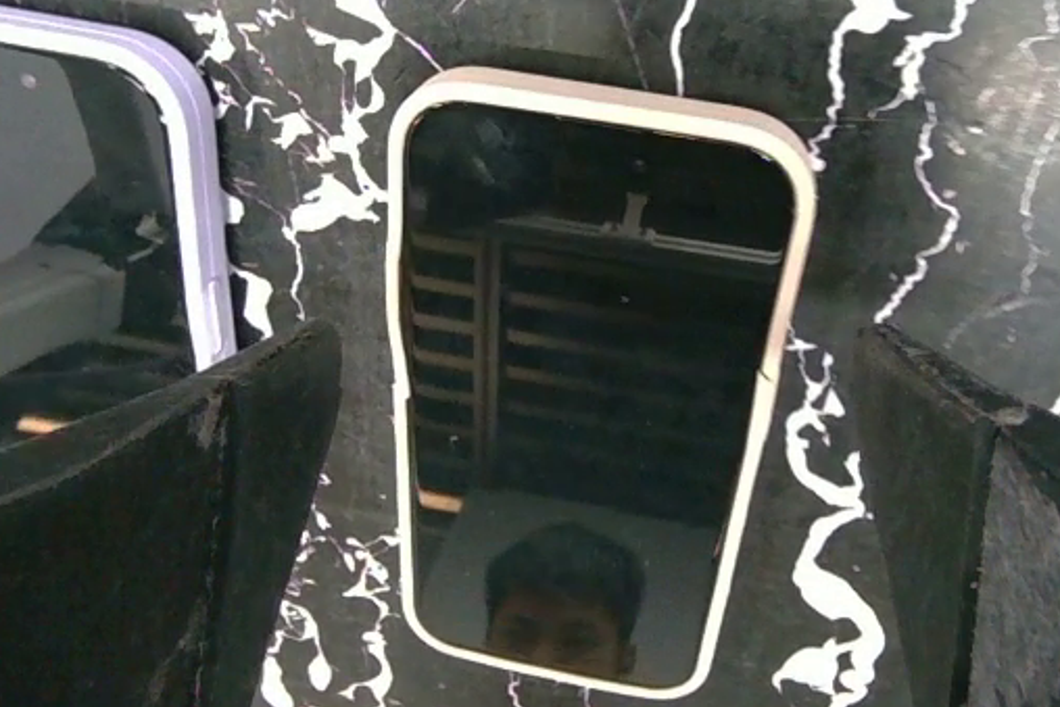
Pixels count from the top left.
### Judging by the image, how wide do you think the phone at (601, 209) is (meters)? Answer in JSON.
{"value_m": 0.077}

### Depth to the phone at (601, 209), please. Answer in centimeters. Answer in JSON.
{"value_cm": 16.2}

